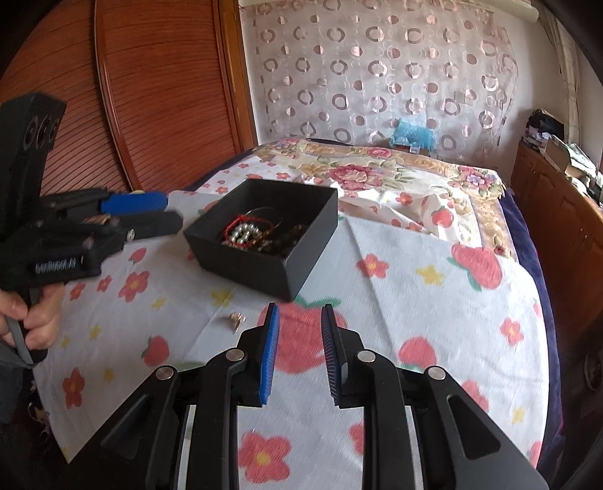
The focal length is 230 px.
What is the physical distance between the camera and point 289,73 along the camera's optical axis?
1605mm

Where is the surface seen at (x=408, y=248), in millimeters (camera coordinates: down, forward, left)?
(-7, 252, -127)

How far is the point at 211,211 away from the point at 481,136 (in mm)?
2042

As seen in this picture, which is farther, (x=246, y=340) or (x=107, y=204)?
(x=107, y=204)

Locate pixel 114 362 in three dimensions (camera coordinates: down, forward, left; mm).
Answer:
(115, 167, 199)

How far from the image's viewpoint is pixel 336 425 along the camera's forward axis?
0.428 ft

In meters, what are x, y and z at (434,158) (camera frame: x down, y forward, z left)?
(-0.777, 1.533, -1.084)

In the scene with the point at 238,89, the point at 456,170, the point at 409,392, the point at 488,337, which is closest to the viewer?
the point at 409,392

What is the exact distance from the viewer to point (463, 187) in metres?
0.882

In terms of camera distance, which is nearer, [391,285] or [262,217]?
[391,285]

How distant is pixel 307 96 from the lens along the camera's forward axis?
5.625 feet

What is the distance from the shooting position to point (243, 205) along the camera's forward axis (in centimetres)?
30.3

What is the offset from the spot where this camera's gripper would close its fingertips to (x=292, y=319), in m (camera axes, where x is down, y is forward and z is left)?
(0.021, 0.073, 0.008)

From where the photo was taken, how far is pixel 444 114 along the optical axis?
1.336m

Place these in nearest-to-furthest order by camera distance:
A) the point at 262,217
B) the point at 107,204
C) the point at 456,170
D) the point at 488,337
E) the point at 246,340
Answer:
the point at 246,340 < the point at 107,204 < the point at 488,337 < the point at 262,217 < the point at 456,170

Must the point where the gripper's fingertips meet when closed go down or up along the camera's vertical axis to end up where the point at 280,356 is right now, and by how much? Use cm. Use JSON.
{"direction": "down", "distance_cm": 4.7}

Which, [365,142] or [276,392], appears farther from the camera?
[365,142]

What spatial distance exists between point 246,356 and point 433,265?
0.228m

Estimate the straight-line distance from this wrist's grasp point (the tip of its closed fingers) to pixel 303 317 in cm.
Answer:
7.6

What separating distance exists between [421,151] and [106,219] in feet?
6.168

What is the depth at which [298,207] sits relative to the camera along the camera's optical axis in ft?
0.951

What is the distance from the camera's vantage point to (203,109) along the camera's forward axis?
0.939 m

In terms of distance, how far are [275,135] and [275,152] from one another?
1.106 metres

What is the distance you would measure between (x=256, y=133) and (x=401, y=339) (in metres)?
2.449

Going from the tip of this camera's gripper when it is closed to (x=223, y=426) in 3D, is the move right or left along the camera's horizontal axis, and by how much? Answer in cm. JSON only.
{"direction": "left", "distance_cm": 2.1}

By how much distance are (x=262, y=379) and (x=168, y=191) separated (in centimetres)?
108.4

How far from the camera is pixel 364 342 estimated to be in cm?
17.8
